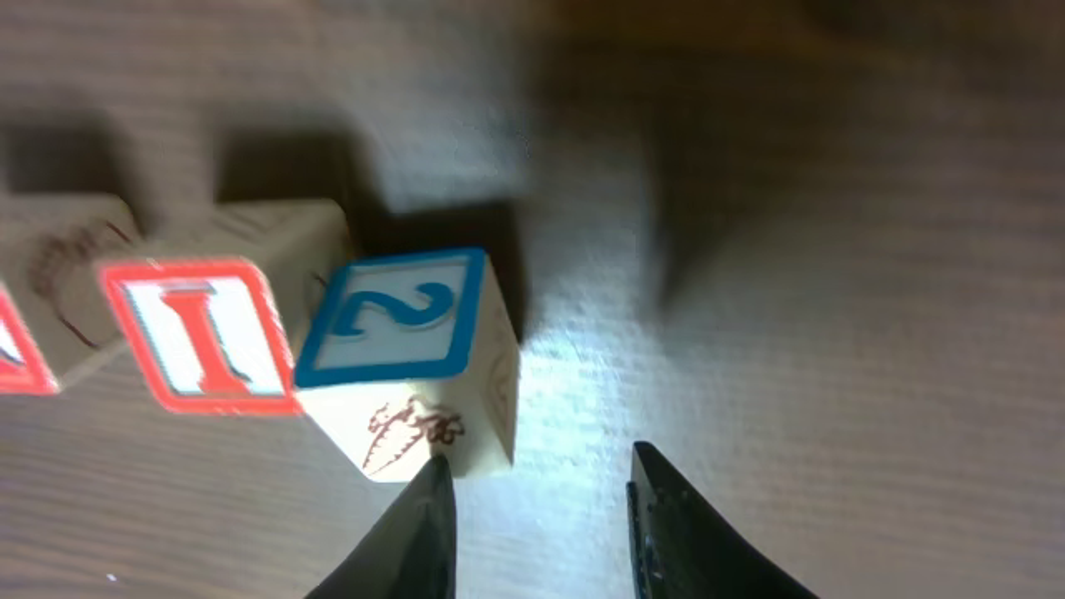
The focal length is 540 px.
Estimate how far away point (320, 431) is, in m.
0.137
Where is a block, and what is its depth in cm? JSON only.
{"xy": [212, 290], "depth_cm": 8.5}
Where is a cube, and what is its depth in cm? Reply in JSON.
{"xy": [60, 230], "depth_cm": 9.9}
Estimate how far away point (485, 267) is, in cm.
9.7
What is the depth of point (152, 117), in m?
0.104
